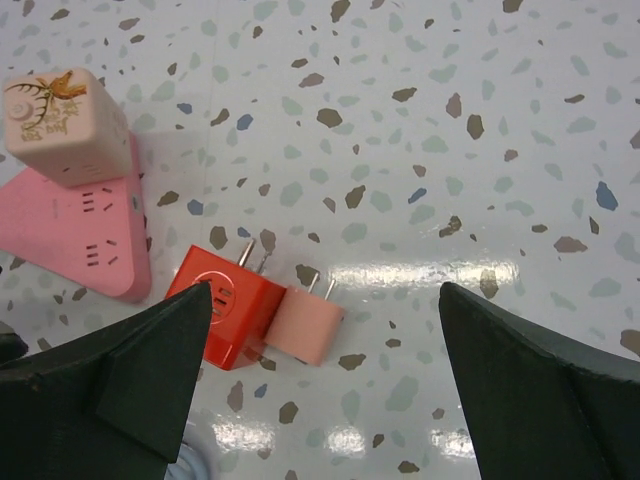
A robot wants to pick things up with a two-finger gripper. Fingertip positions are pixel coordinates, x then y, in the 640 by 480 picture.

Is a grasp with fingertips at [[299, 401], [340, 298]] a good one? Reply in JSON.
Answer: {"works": false, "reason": "off_balance"}

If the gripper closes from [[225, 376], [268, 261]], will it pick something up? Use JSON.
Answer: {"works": true}

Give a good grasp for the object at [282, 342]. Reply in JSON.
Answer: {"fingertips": [[232, 380], [280, 265]]}

